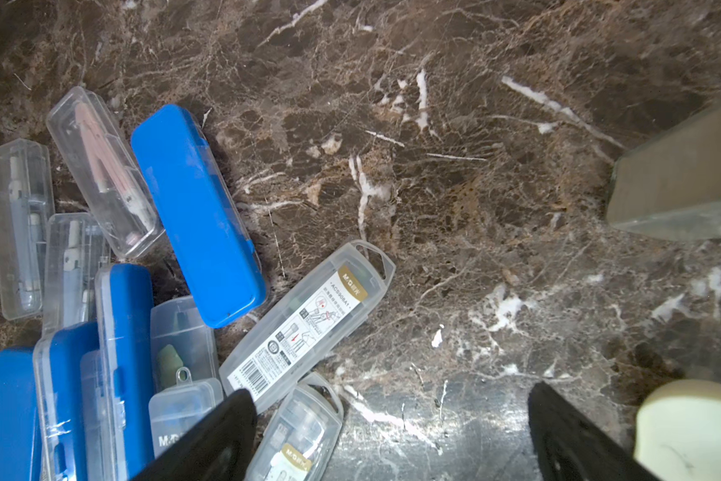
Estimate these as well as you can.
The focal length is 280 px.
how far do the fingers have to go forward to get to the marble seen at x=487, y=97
14.5 cm
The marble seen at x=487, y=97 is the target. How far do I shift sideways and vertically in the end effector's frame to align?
6.3 cm to the right / 8.4 cm up
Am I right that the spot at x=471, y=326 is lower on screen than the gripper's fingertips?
no
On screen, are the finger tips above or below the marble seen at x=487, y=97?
below
